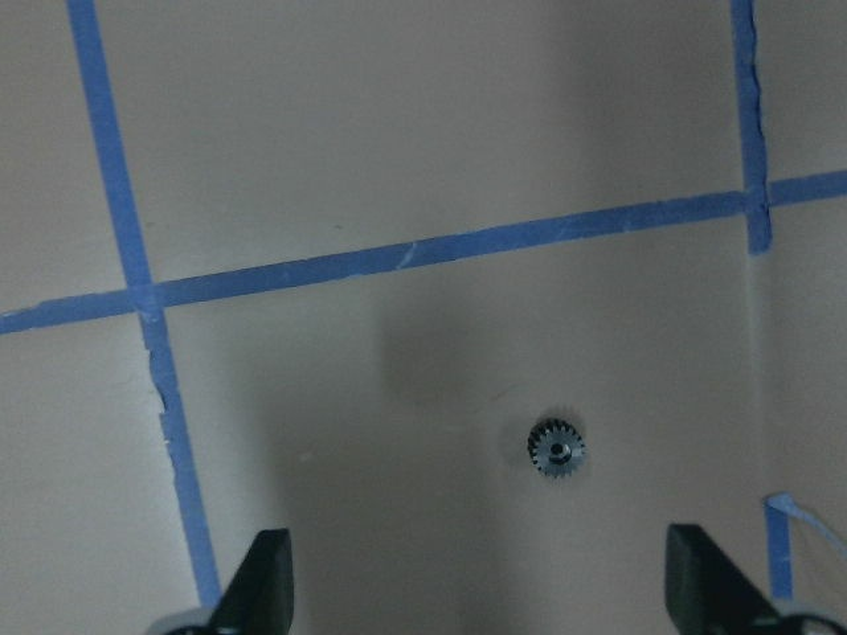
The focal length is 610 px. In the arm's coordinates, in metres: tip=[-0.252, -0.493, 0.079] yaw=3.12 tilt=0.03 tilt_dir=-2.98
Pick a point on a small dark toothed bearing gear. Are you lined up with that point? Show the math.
Small dark toothed bearing gear: pixel (557, 446)
Spot straight below the gripper: (451, 436)
Gap right in the picture ≈ 0.043 m
Gap up in the picture ≈ -0.004 m
Picture right, in the arm's axes = (cos(yaw), sin(yaw)) = (cos(3.12), sin(3.12)) = (-1.000, 0.022)
Picture up, in the arm's axes = (-sin(yaw), cos(yaw)) = (-0.022, -1.000)
Move = gap right × picture right + gap up × picture up = 0.043 × (-1.000, 0.022) + (-0.004) × (-0.022, -1.000) = (-0.043, 0.005) m
New position = tip + move = (-0.252, -0.493) + (-0.043, 0.005) = (-0.295, -0.488) m
Length of the move = √((-0.043)² + 0.005²) = 0.043 m
Lined up (within 0.02 m)? 0.043 ≥ 0.02, so no
